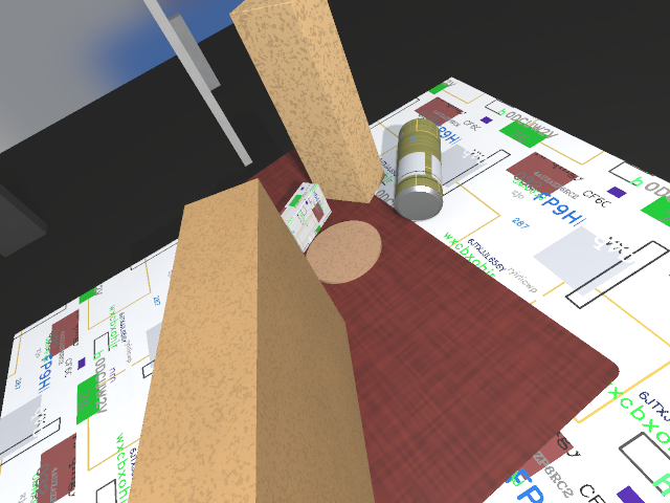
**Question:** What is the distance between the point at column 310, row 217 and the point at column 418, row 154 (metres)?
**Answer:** 0.147 m

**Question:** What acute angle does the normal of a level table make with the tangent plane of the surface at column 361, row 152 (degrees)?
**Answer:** 0°

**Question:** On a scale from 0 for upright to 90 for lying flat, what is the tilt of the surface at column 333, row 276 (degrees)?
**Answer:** 88°

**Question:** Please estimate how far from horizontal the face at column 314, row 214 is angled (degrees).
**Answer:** 90°

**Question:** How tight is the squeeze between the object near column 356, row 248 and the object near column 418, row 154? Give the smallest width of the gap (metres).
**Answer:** 0.032 m

